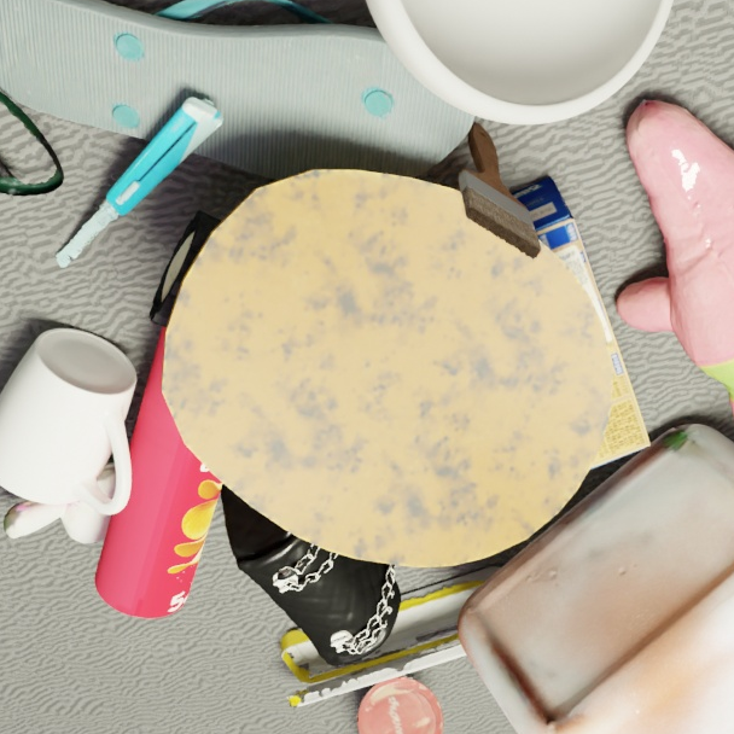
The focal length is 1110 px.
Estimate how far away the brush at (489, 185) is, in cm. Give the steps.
Edges: (472, 126), (537, 256)
Real span across the view: about 7.9 cm
Apparent span = sqrt((537 - 472)^2 + (256 - 126)^2) = 145 px
Distance = focal length * real span / apparent span = 1110 * 7.9 / 145 = 60.5 cm
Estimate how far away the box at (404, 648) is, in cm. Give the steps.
Edges: (279, 639), (496, 570)
Real span across the view: about 19.0 cm
Apparent span = sqrt((496 - 279)^2 + (639 - 570)^2) = 228 px
Distance = focal length * real span / apparent span = 1110 * 19.0 / 228 = 92.5 cm
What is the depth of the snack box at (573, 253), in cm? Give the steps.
Edges: (538, 177), (624, 457)
Real span across the view: about 19.3 cm
Apparent span = sqrt((624 - 538)^2 + (457 - 177)^2) = 293 px
Distance = focal length * real span / apparent span = 1110 * 19.3 / 293 = 73.1 cm
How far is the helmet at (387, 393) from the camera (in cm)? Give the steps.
Edges: (162, 370), (612, 370)
Real span across the view: about 26.3 cm
Apparent span = 612 - 162 = 450 px
Distance = focal length * real span / apparent span = 1110 * 26.3 / 450 = 64.9 cm
